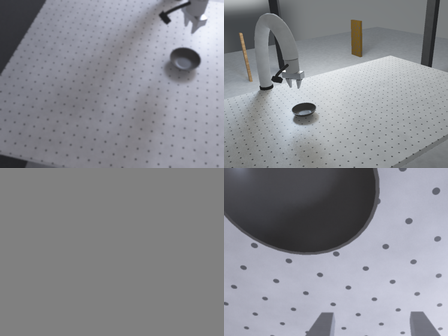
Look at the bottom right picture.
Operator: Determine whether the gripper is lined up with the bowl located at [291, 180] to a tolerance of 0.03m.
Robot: no
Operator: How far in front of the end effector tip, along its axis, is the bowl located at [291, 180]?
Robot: roughly 0.126m
